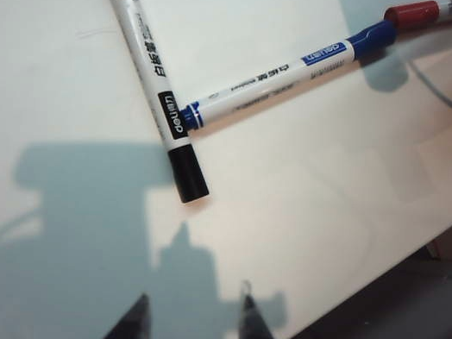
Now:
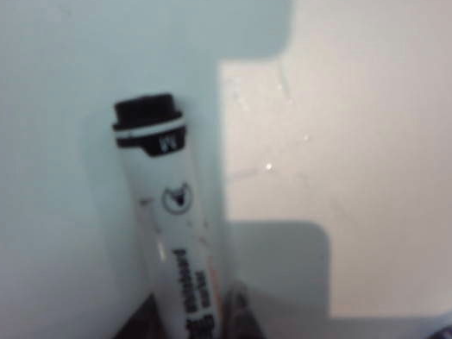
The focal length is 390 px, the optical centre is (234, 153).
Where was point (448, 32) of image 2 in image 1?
out of view
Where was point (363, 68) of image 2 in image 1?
out of view
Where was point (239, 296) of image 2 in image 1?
on the gripper
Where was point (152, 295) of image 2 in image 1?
on the gripper
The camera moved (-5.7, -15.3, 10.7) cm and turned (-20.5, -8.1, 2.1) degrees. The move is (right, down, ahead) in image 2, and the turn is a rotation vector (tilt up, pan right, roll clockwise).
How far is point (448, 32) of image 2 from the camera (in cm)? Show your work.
In image 1: out of view, so can't triangulate
Estimated depth: about 8.9 cm
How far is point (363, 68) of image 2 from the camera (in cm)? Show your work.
In image 1: out of view, so can't triangulate
Estimated depth: about 9.1 cm
